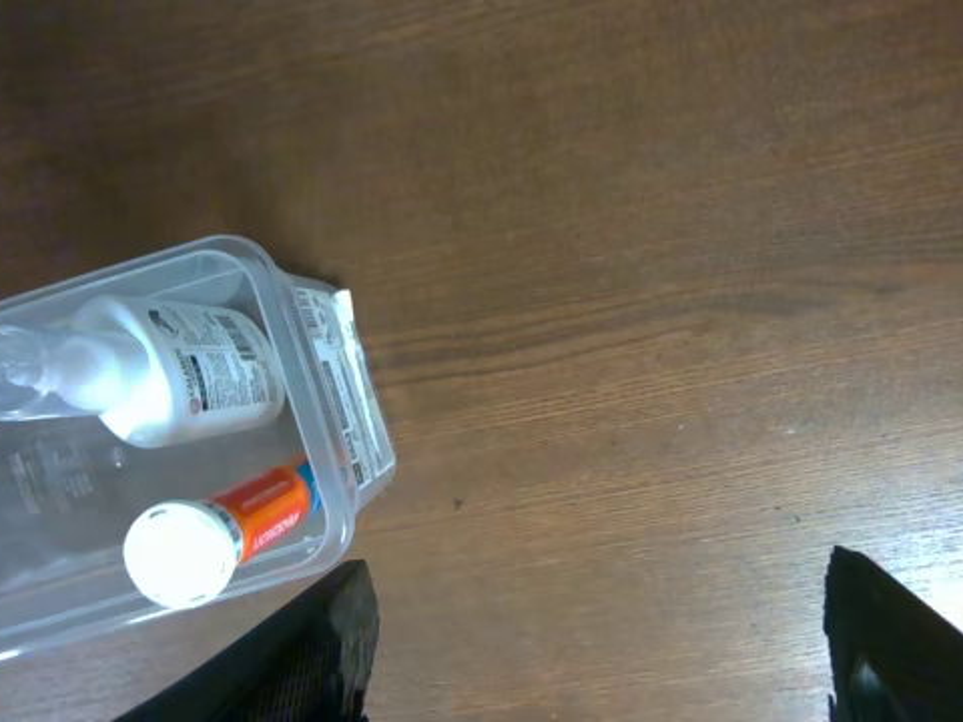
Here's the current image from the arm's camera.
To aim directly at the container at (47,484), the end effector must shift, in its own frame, down.
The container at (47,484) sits 35.5 cm from the camera.
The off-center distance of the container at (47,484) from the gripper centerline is 29.2 cm to the left.
